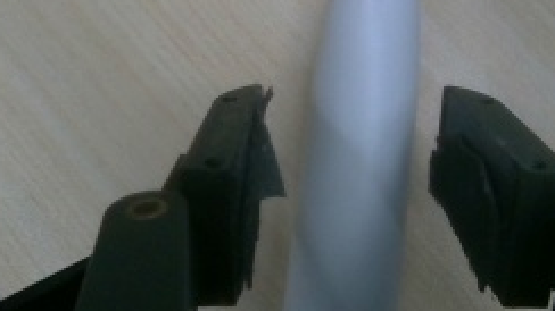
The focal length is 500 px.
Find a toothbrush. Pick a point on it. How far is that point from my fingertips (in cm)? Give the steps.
Where the fingertips would meet: pixel (345, 119), depth: about 11.2 cm
Toothbrush: pixel (349, 230), depth: about 10.3 cm
Forward = object depth - fingertip depth = 10.3 - 11.2 = -0.9 cm
Right of the fingertips: about 0.0 cm
Down from the fingertips: about 2.3 cm
Straight-line distance = sqrt(forward^2 + right^2 + down^2) = sqrt((-0.9)^2 + 0.0^2 + 2.3^2) = 2.5 cm
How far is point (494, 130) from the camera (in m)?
0.08
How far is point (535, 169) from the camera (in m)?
0.07
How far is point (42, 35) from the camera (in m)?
0.13
